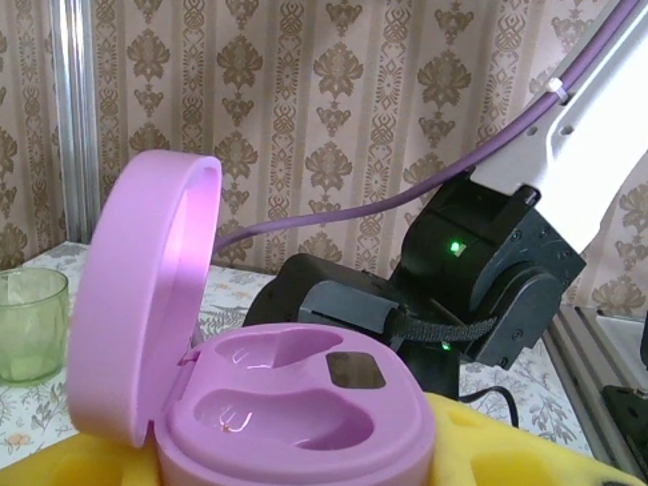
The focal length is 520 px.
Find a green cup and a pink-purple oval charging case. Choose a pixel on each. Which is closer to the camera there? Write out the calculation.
Green cup: at (19, 305), depth ≈ 44.1 cm
Pink-purple oval charging case: at (294, 430), depth ≈ 7.5 cm
Compare the depths: 7.5 < 44.1
Closer: pink-purple oval charging case
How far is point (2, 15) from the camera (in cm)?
65.8
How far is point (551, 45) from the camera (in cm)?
64.2
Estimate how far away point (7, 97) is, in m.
0.688
